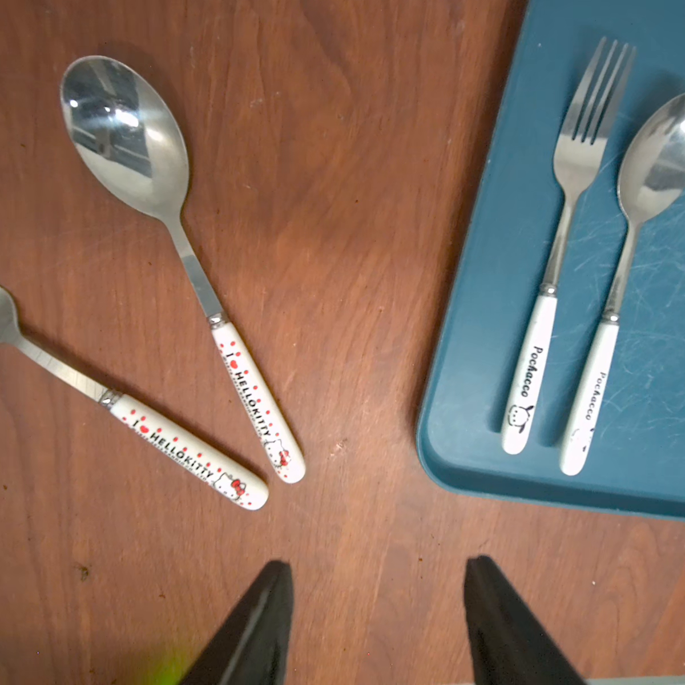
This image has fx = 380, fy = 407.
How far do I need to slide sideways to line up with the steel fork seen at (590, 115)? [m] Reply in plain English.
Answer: Looks like 0.092m right.
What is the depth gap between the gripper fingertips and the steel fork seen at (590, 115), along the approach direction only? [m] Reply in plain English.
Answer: Estimated 0.133m.
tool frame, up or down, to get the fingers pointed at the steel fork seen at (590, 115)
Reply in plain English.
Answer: Go up.
